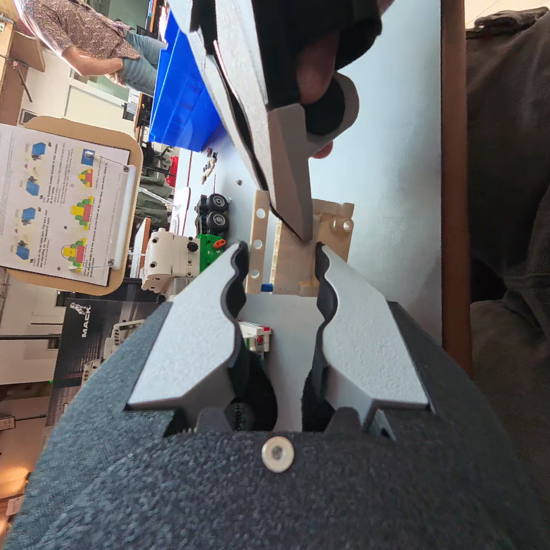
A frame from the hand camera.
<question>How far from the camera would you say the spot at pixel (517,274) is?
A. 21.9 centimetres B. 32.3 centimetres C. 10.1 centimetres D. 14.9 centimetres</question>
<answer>A</answer>
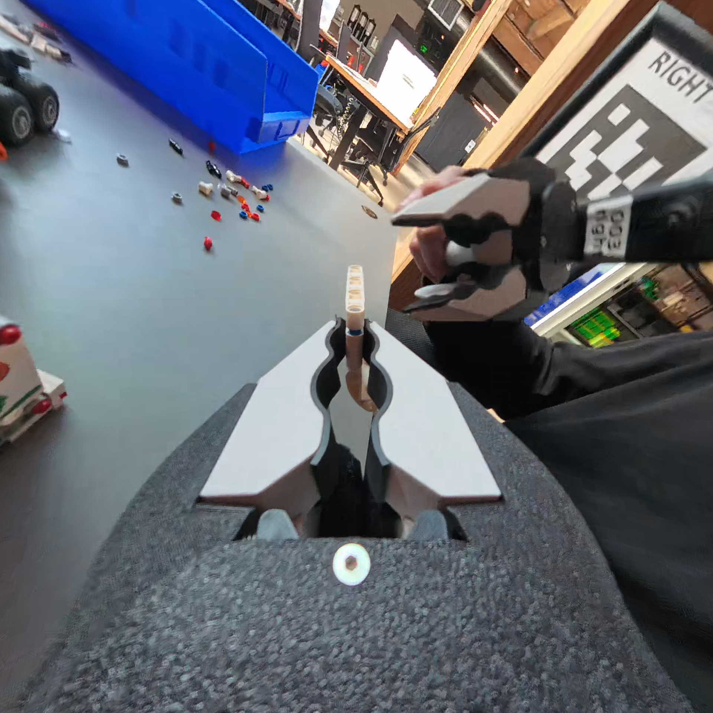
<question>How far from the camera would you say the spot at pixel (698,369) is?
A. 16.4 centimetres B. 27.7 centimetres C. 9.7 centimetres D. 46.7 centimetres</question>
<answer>B</answer>
